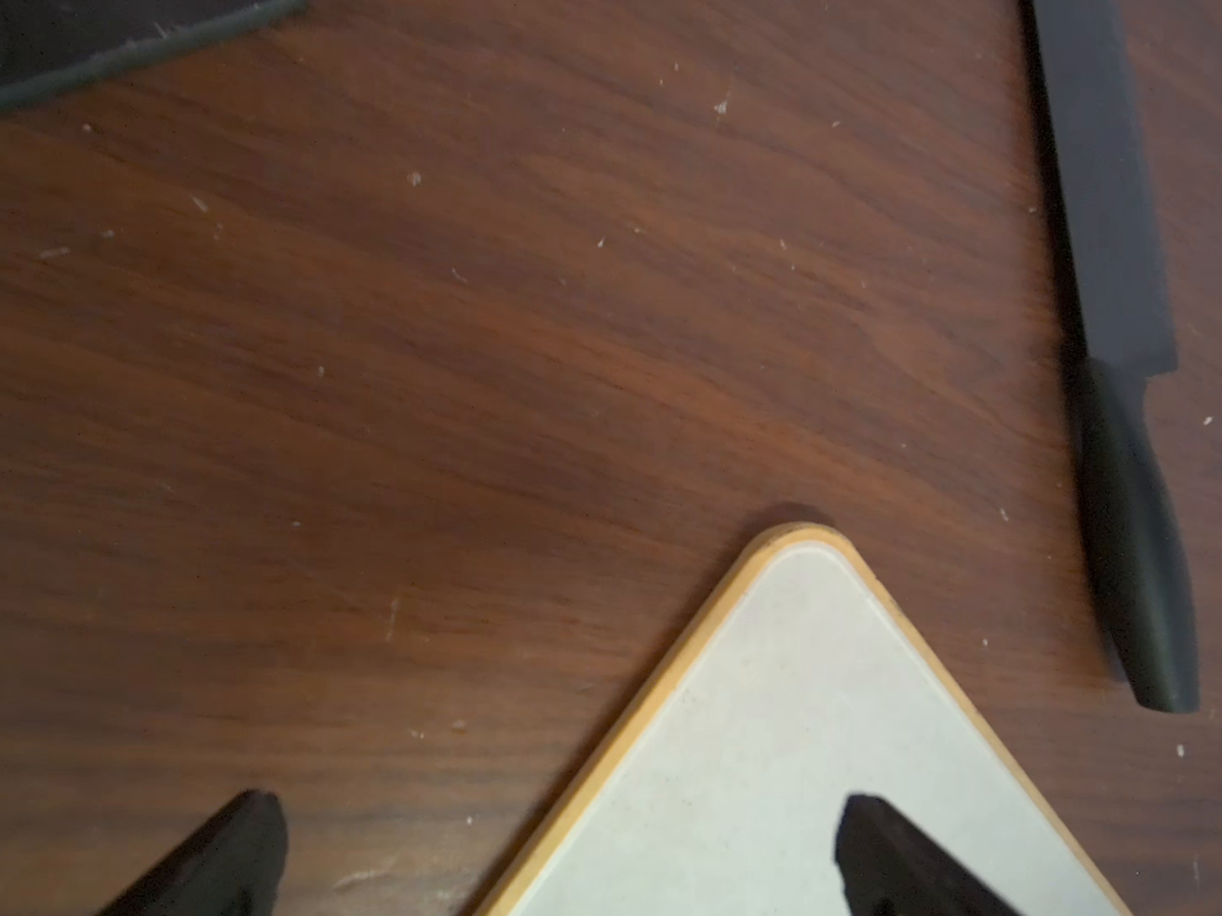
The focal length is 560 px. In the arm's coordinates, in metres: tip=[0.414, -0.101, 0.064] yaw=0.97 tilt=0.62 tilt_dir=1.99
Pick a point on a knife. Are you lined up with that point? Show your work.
Knife: pixel (1098, 196)
Going straight down, the gripper lands at: (492, 699)
Offset right in the picture ≈ 0.237 m
Offset up in the picture ≈ 0.154 m
Picture right, in the arm's axes = (cos(yaw), sin(yaw)) = (cos(0.97), sin(0.97)) = (0.565, 0.825)
Picture up, in the arm's axes = (-sin(yaw), cos(yaw)) = (-0.825, 0.565)
Move = offset right · picture right + offset up · picture up = 0.237 · (0.565, 0.825) + 0.154 · (-0.825, 0.565) = (0.007, 0.283) m
Goal = tip + move = (0.414, -0.101) + (0.007, 0.283) = (0.421, 0.182) m
Distance to move = √(0.007² + 0.283²) = 0.283 m
Lined up (within 0.02 m)? 0.283 ≥ 0.02, so no
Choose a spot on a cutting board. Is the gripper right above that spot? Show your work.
Cutting board: pixel (802, 704)
Going straight down, the gripper lands at: (492, 699)
Offset right in the picture ≈ 0.094 m
Offset up in the picture ≈ -0.012 m
Picture right, in the arm's axes = (cos(yaw), sin(yaw)) = (cos(0.97), sin(0.97)) = (0.565, 0.825)
Picture up, in the arm's axes = (-sin(yaw), cos(yaw)) = (-0.825, 0.565)
Move = offset right · picture right + offset up · picture up = 0.094 · (0.565, 0.825) + (-0.012) · (-0.825, 0.565) = (0.063, 0.071) m
Goal = tip + move = (0.414, -0.101) + (0.063, 0.071) = (0.477, -0.030) m
Distance to move = √(0.063² + 0.071²) = 0.095 m
Lined up (within 0.02 m)? 0.095 ≥ 0.02, so no
